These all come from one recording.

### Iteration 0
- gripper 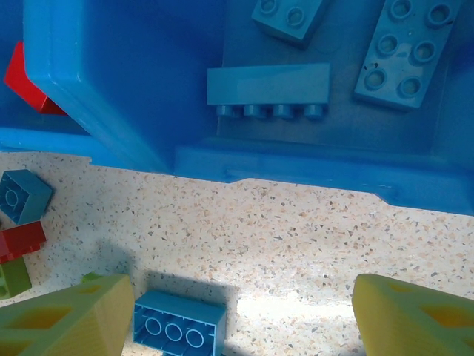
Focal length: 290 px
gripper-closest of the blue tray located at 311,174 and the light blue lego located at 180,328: The blue tray.

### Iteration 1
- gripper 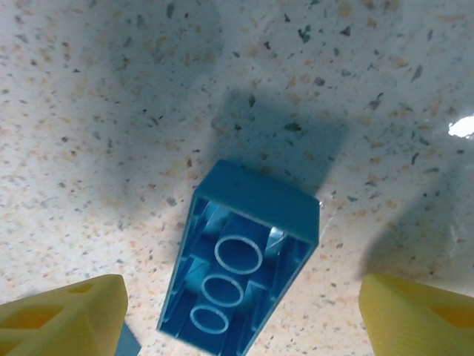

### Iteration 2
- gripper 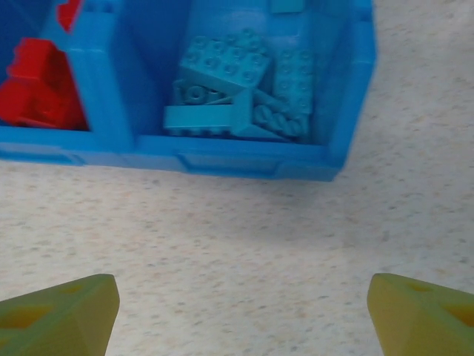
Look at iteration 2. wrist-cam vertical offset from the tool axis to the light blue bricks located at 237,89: Up 4 cm.
